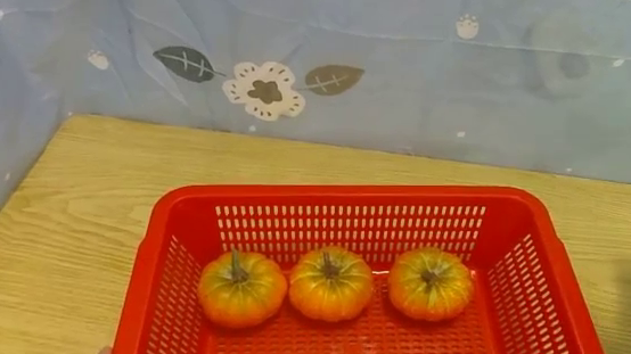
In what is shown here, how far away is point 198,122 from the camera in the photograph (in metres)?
0.679

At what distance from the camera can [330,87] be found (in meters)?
0.603

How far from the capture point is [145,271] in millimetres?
416

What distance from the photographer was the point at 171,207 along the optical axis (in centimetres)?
45.9

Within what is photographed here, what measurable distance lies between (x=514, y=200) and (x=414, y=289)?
0.125m

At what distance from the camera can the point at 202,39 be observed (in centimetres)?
58.6

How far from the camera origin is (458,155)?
0.647 metres

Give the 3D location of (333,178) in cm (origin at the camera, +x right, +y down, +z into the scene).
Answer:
(2.2, 0.3, 64.0)

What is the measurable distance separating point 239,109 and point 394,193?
258 millimetres

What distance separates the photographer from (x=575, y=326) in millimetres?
379

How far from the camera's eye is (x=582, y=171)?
62.9cm

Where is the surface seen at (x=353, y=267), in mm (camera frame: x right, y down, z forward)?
(35, 92, 480)

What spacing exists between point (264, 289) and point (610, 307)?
347 mm

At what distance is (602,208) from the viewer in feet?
1.954

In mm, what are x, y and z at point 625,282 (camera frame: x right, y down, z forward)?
(325, 122, 528)

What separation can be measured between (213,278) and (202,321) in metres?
0.046

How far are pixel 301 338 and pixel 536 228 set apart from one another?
237 mm
